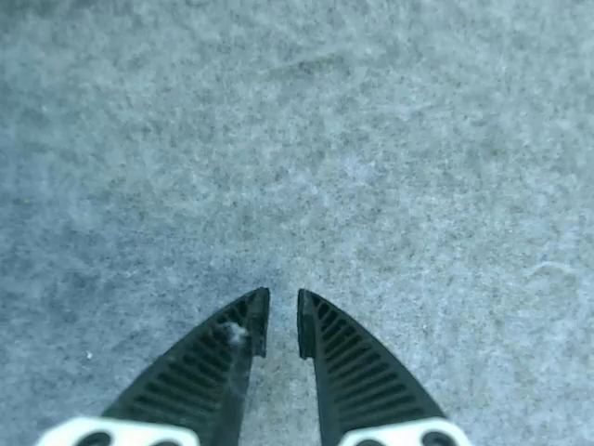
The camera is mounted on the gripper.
| camera depth of the spot at (x=277, y=82) | 16.8 cm |
| the spot at (x=253, y=88) distance from lens | 16.5 cm |
| line length the spot at (x=277, y=82) to the spot at (x=253, y=88) | 1.0 cm |
